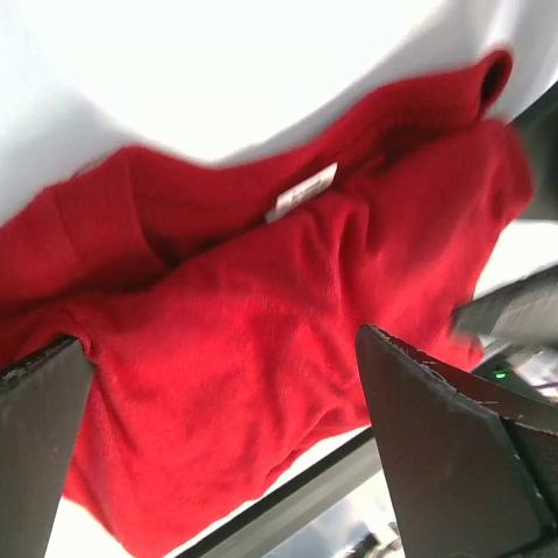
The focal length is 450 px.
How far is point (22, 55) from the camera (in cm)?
9.3
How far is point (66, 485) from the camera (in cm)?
16.8
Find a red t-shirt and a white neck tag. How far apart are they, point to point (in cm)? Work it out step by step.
Red t-shirt: at (215, 319), depth ≈ 14.2 cm
White neck tag: at (319, 183), depth ≈ 15.0 cm
Offset across the image ≈ 5.6 cm
Depth offset = 15.0 - 14.2 = 0.8 cm
Straight-line distance = √(offset across the image² + depth offset²) = √(5.6² + 0.8²) = 5.7 cm
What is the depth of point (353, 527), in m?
0.70
